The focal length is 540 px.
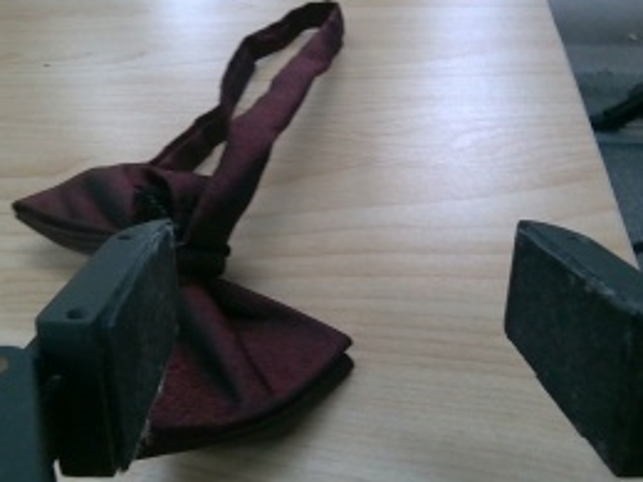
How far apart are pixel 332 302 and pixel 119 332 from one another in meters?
0.09

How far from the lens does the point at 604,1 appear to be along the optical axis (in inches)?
69.59

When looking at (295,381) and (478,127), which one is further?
(478,127)

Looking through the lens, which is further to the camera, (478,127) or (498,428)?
(478,127)

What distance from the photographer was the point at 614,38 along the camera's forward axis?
62.16 inches

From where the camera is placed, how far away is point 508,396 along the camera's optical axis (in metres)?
0.13

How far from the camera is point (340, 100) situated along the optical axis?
0.23 metres

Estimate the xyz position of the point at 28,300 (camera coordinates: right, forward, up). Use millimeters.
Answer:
(-92, 165, -19)

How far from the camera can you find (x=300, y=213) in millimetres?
184

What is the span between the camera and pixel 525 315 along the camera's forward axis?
9.6 centimetres

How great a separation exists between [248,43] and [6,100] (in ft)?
0.41

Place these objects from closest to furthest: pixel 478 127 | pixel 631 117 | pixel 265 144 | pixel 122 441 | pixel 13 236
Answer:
pixel 122 441, pixel 265 144, pixel 13 236, pixel 478 127, pixel 631 117

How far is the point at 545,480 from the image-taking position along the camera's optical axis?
0.12m

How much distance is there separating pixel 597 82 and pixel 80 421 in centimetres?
160.0

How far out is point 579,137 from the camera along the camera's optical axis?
20.2 cm

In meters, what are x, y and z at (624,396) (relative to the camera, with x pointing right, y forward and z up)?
(0.039, 0.071, -0.020)

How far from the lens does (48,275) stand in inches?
6.77

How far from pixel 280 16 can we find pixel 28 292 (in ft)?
0.70

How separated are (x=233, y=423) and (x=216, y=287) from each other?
0.04 metres

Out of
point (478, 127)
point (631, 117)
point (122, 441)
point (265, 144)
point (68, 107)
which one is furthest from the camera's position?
point (631, 117)

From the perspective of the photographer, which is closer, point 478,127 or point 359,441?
point 359,441

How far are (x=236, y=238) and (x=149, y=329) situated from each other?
0.315 feet

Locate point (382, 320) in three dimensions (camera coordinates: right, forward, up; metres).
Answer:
(0.017, 0.150, -0.022)
